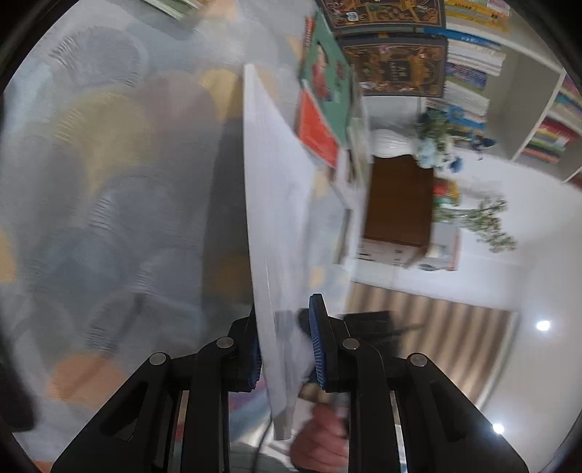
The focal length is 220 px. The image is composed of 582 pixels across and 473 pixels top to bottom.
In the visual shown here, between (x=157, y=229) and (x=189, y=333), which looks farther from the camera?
(x=189, y=333)

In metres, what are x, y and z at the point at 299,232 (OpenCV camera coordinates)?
(0.012, -0.012, 0.257)

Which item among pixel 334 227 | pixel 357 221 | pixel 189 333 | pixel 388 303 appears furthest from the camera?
pixel 388 303

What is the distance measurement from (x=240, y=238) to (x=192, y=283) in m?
0.055

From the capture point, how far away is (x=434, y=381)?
51mm

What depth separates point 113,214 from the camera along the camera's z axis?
81 mm

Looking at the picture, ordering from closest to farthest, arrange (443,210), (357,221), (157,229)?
(157,229)
(357,221)
(443,210)

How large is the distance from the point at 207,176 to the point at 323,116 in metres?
0.205

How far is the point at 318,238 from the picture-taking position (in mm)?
326

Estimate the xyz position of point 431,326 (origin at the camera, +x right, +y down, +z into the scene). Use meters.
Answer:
(1.208, 0.707, 1.514)

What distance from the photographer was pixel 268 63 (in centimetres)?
15.6

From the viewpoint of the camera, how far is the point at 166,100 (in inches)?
3.56

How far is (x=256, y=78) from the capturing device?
0.465ft

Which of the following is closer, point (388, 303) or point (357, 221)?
point (357, 221)

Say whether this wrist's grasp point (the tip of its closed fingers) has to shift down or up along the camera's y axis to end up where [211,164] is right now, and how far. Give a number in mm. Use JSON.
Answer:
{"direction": "up", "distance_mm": 86}

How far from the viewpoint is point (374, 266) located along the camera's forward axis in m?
1.819

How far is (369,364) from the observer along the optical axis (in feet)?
0.208

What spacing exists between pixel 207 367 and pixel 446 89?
732 millimetres

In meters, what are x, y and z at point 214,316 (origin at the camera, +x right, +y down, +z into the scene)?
(-0.056, 0.055, 0.156)

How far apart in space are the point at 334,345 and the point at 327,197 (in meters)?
0.281

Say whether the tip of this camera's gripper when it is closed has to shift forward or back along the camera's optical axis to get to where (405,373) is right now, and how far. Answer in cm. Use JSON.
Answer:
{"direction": "back", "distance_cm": 6.9}

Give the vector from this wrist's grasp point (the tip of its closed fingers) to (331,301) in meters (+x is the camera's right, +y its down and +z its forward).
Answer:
(0.092, 0.091, 0.335)

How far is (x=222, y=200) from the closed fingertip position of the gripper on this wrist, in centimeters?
8.1

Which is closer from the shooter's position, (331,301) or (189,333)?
(189,333)

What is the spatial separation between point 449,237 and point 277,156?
103.7 cm

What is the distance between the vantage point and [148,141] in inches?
3.55

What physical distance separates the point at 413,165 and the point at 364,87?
0.349 metres
